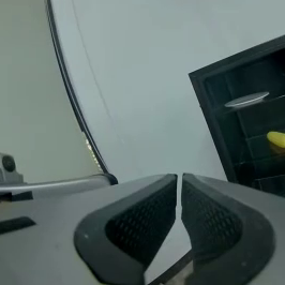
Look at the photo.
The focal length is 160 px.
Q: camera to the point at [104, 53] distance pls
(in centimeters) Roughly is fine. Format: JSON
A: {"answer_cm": 72}
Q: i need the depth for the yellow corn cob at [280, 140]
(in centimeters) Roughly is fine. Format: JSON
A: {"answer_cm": 46}
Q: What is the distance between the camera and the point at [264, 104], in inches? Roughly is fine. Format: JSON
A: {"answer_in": 23}
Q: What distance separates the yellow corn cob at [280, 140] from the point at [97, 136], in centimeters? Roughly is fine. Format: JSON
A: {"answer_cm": 74}
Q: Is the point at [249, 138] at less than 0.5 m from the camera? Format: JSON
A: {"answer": false}
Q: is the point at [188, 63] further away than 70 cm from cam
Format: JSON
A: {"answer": true}
